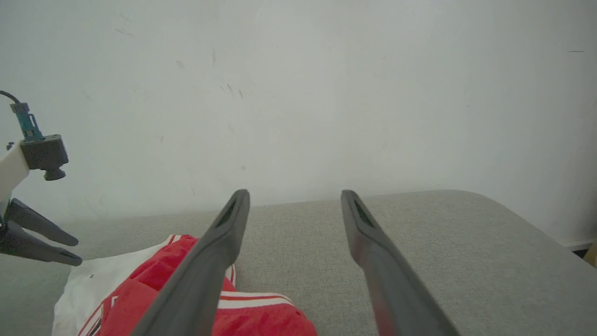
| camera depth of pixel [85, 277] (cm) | 27.9 |
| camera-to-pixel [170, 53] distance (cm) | 39.9 |
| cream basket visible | False. |
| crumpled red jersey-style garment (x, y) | [123, 298] |
